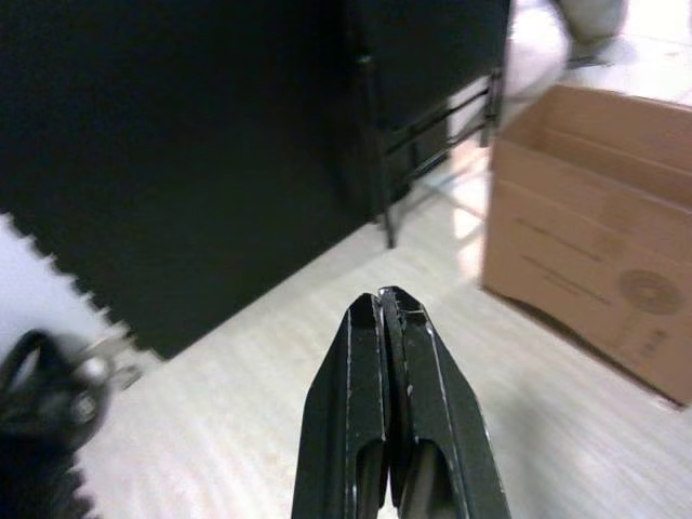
Could you estimate how far the pale floor seen at (270,368) is from the camera?
Answer: 94.5 cm.
Tell me the distance from the viewpoint to point (389,268).
Answer: 104.5 cm.
Tell me how far it is between point (382,249) and the pale floor seen at (270,368).
Answer: 38.3 cm.
How much distance separates the camera from point (382,249)?
Answer: 108.7 cm.
Give the depth of point (105,279) relative to the camera.
Answer: 78.2 cm.
How far away does point (474,443) sit from the point where this was shot?
Answer: 6.5 cm.
